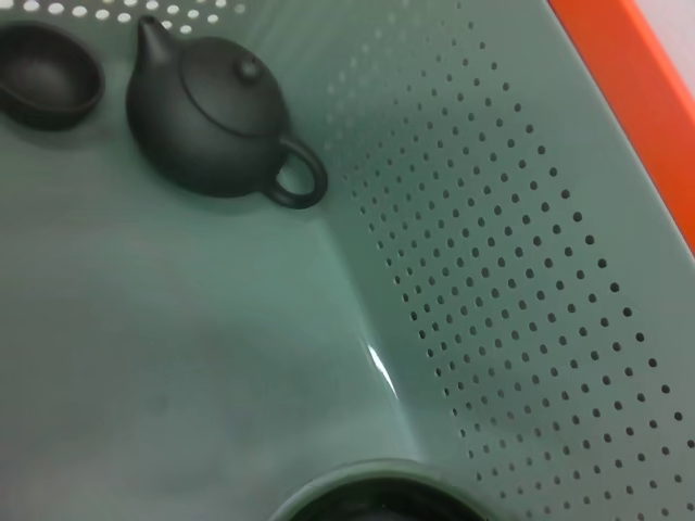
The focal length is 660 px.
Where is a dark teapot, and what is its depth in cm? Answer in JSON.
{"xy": [209, 118], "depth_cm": 29.3}
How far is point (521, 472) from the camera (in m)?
0.294
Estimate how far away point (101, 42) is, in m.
0.309
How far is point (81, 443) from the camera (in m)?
0.255
